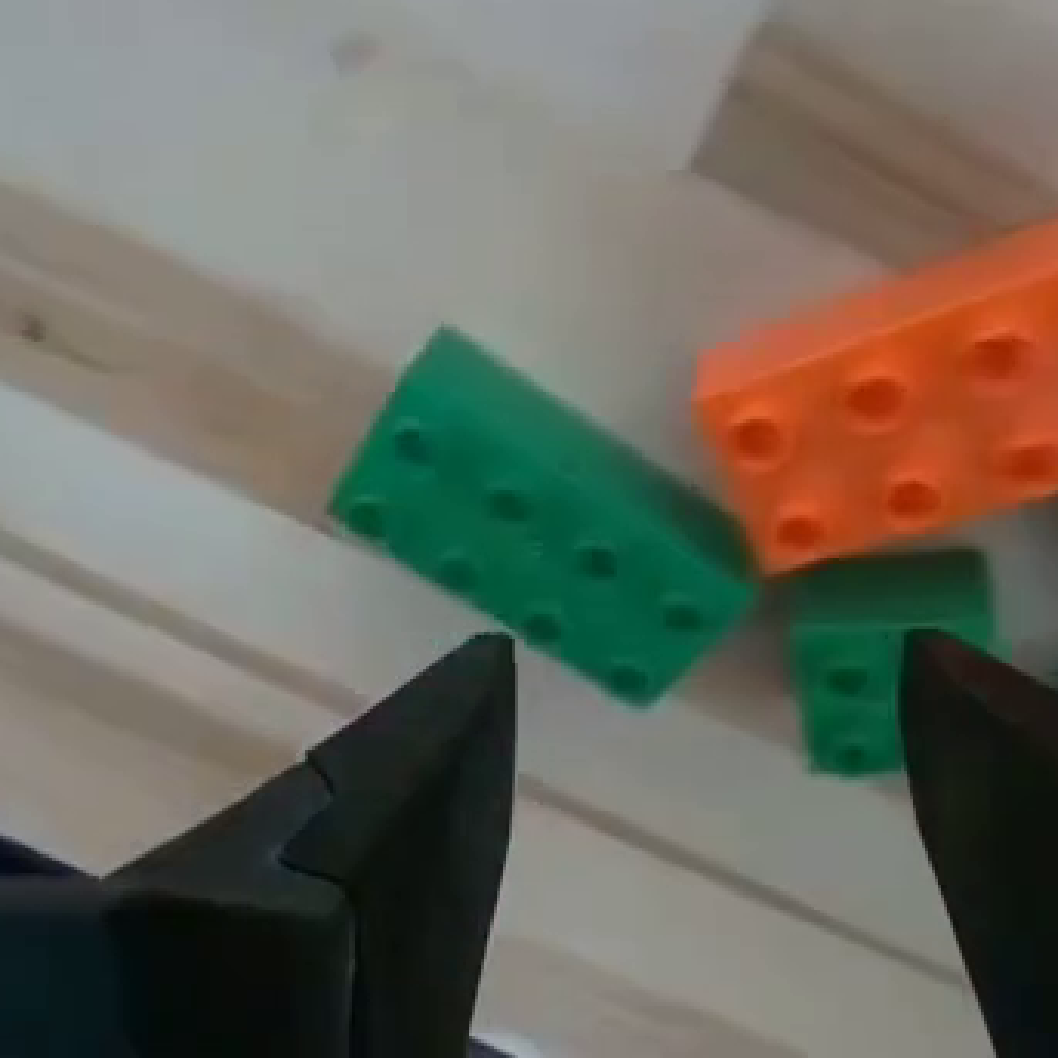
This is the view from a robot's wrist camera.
> From end to end, how long is the green block at (491, 488) (inches)? Digits only.
2.5
> width check, the green block at (491, 488) vs 0.7 inches: is it wider
yep
